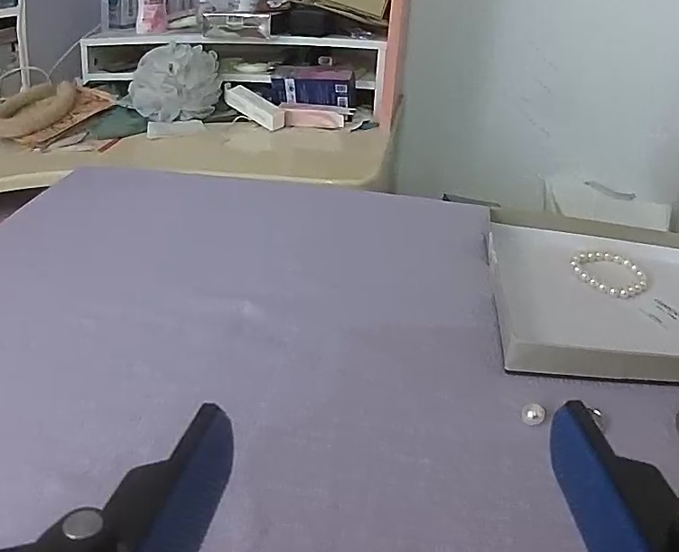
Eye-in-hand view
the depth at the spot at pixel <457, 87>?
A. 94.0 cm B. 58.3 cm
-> A. 94.0 cm
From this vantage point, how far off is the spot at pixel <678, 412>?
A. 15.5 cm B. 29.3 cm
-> B. 29.3 cm
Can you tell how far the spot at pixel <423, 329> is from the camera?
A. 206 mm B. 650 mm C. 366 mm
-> C. 366 mm
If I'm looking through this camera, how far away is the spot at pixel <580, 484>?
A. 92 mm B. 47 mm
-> A. 92 mm
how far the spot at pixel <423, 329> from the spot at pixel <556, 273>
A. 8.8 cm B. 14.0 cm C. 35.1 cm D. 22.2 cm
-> B. 14.0 cm
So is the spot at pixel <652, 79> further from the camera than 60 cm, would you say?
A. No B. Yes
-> B. Yes
